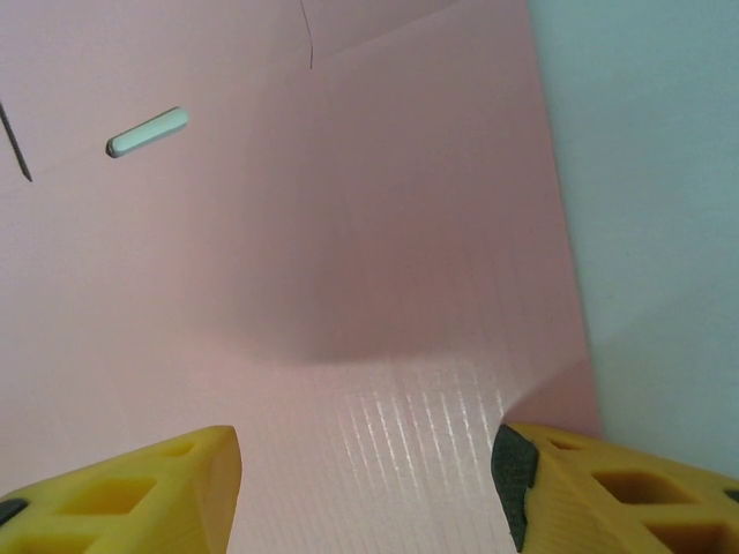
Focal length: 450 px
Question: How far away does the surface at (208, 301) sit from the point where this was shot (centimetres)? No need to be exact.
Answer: 11 cm

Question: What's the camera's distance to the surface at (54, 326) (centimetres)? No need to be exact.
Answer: 14 cm

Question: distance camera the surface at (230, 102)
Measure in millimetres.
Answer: 90 mm

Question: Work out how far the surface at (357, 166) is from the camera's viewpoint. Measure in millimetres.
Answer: 83 mm

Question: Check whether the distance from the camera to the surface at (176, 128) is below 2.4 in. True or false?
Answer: false

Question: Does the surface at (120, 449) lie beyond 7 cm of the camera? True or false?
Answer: true

